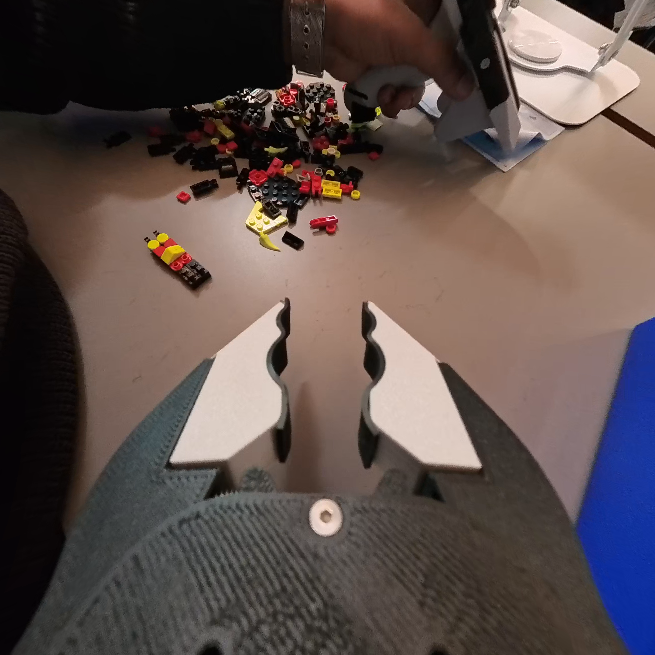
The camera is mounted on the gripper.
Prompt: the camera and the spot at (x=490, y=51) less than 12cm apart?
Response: no

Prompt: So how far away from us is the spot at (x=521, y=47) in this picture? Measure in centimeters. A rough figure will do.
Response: approximately 32cm

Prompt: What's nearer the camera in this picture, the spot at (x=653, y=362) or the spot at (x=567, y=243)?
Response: the spot at (x=653, y=362)

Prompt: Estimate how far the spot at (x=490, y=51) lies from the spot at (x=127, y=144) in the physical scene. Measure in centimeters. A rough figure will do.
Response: approximately 30cm

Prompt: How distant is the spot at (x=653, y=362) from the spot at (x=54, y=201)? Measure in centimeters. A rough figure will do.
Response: approximately 44cm

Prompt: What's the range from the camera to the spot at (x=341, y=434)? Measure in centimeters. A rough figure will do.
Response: approximately 17cm

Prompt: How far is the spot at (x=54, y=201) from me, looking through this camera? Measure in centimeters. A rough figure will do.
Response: approximately 22cm

